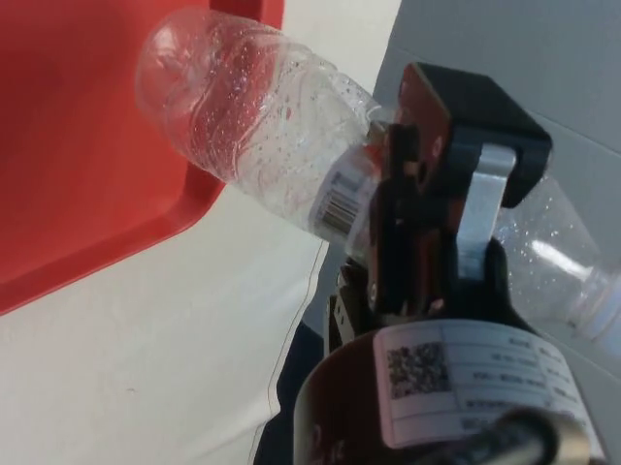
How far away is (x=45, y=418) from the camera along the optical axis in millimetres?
439

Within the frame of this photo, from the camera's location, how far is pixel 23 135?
0.953 ft

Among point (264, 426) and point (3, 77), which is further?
point (264, 426)

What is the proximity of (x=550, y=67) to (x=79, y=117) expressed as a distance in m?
0.908

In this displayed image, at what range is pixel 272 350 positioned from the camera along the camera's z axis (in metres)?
0.752

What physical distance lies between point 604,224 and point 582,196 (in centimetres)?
6.2

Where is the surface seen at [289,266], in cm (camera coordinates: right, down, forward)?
(-2.5, 2.6, 64.9)

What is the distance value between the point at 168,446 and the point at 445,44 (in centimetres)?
85.8

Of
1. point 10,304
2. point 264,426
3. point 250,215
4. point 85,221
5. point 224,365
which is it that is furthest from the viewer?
point 264,426

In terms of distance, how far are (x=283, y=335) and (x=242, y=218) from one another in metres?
0.289

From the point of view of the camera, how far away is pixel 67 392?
1.457 feet

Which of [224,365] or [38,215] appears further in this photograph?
[224,365]

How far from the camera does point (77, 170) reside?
329 mm

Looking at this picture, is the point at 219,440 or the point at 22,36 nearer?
the point at 22,36

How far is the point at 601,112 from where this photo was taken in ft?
3.256

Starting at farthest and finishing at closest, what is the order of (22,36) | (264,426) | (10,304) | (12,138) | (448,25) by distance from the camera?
(448,25), (264,426), (10,304), (12,138), (22,36)

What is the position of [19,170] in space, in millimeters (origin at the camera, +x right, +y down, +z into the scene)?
(-147, -36, 300)

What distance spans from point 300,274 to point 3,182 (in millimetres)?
422

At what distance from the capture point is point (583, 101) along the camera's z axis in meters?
1.003

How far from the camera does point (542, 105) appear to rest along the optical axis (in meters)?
1.049

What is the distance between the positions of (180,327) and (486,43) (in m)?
0.813

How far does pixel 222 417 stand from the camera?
742 mm

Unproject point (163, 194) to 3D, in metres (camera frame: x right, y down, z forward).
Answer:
(-0.101, -0.033, 0.401)
